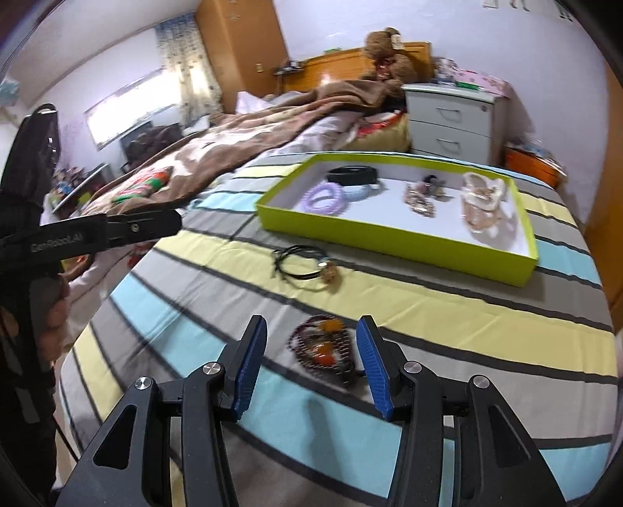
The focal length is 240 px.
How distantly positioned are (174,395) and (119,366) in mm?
182

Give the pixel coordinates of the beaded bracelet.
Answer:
[322, 346]

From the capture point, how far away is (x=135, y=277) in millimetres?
268

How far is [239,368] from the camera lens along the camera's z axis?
77 millimetres

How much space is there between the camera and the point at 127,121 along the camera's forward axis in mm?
1691

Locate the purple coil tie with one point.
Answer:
(322, 197)

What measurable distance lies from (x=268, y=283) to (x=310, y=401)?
0.11 meters

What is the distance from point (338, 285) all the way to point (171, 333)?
15.8cm

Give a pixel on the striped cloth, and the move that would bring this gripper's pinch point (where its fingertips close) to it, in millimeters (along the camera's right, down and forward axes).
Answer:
[447, 296], offset (103, -11, 29)

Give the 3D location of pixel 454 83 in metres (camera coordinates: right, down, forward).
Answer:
(0.659, -0.812, 0.705)

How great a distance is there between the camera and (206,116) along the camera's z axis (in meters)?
2.07

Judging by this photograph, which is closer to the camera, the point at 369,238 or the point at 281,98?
the point at 369,238

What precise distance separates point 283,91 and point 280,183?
7.160 ft

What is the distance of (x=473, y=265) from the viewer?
0.16 metres

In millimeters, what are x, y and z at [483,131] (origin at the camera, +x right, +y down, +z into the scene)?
(649, -489, 622)

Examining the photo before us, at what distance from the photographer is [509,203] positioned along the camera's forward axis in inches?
8.12

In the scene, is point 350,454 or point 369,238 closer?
point 350,454

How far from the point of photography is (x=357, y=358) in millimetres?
143

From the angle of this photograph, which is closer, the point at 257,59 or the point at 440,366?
the point at 440,366

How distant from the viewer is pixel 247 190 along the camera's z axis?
363 millimetres
